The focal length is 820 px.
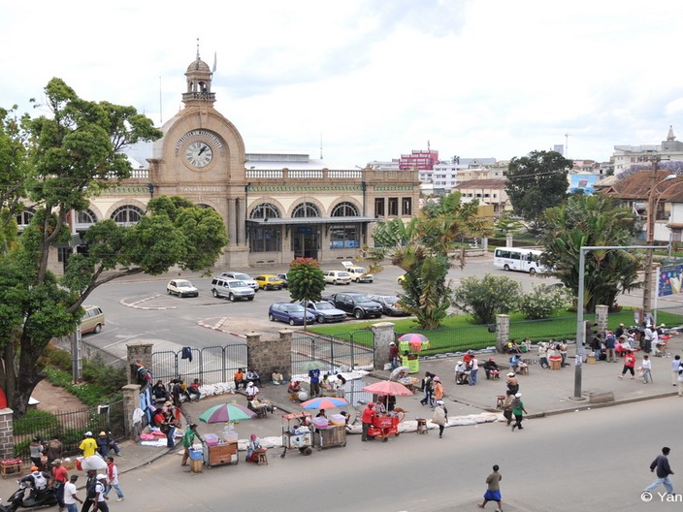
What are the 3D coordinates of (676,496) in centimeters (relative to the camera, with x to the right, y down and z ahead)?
(768, 553, 1911)

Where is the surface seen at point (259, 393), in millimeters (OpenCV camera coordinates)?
(-2809, 4702, 27888)

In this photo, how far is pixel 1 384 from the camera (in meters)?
24.2

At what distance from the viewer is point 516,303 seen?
130 feet

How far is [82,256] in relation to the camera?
24.6 m

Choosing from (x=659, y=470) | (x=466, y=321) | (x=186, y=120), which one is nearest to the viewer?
(x=659, y=470)

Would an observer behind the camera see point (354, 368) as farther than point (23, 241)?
Yes

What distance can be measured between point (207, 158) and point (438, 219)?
3010 cm

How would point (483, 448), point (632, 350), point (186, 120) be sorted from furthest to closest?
point (186, 120) → point (632, 350) → point (483, 448)

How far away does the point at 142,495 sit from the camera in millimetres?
18954

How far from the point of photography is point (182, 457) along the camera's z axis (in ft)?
70.6

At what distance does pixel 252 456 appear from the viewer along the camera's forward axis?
21.2m

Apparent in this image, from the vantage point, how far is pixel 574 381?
28933 mm

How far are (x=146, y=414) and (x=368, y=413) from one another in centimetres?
652

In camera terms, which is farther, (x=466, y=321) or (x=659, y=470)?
(x=466, y=321)

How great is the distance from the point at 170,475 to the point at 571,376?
56.1 feet

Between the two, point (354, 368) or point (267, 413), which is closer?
point (267, 413)

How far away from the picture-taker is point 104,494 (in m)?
17.4

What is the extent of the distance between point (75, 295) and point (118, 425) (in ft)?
14.4

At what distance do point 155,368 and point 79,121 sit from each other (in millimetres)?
10139

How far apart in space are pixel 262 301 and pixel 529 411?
24.6 m

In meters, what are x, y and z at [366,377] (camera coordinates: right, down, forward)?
(0.93, 4.58, 30.79)

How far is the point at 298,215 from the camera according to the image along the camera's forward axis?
6797 cm
